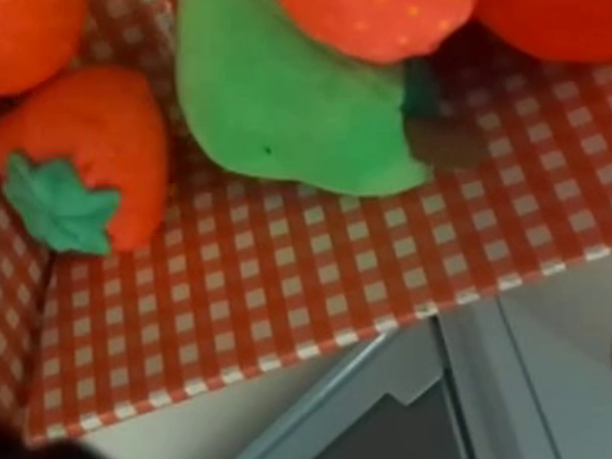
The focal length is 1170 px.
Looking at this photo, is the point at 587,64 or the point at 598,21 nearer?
the point at 598,21

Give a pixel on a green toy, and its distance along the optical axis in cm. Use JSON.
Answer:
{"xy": [284, 86], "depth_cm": 30.4}

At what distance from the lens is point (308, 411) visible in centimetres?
43.9

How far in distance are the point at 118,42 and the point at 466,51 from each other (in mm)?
103

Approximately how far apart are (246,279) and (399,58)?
0.274 ft

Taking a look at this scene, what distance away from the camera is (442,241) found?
1.044 feet

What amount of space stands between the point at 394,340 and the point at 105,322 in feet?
0.41

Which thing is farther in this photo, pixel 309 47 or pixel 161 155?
pixel 161 155

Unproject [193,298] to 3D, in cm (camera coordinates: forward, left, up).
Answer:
(33.5, 3.2, -2.0)

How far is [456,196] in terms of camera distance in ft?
1.06

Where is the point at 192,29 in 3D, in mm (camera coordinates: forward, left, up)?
(316, 31, 54)

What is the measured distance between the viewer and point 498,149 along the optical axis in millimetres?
329

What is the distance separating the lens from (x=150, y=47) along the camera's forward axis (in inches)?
14.16

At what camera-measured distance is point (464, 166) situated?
307 millimetres

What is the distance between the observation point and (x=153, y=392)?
0.32 m

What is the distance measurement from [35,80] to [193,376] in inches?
3.64

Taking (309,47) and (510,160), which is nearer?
(309,47)

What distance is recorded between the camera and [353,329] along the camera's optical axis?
12.24 inches
